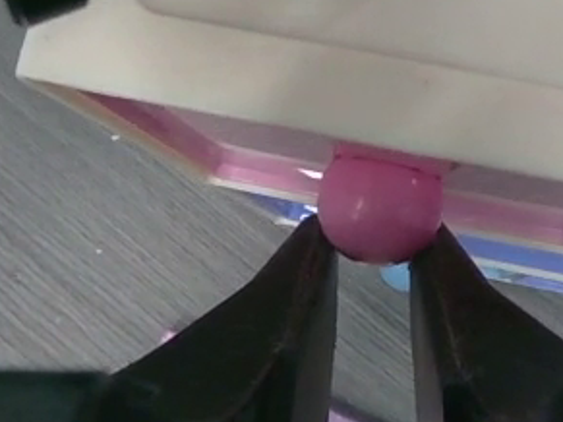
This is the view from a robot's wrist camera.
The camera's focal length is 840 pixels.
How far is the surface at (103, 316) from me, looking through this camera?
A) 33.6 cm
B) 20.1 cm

A

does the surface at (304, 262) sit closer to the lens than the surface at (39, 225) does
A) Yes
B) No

A

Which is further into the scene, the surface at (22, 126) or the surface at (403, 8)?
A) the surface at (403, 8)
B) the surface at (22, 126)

B

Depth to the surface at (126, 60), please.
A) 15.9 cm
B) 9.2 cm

B

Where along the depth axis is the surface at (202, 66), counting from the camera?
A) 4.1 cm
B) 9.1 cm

B

